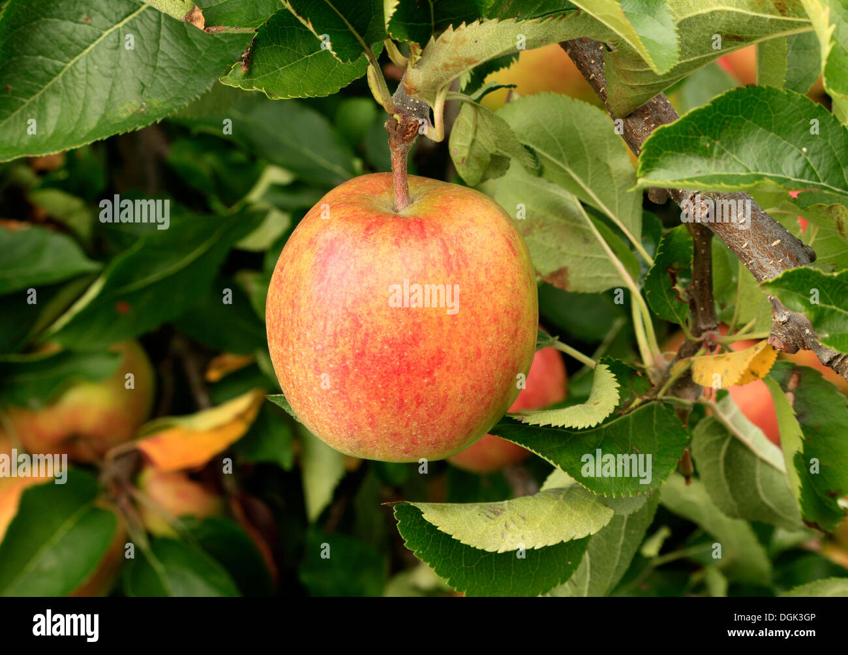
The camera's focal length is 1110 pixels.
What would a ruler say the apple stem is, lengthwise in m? 0.025 m.
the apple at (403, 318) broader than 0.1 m No.
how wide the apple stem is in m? 0.004 m.
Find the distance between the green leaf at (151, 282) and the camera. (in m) 0.451 m.
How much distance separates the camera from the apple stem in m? 0.284 m.
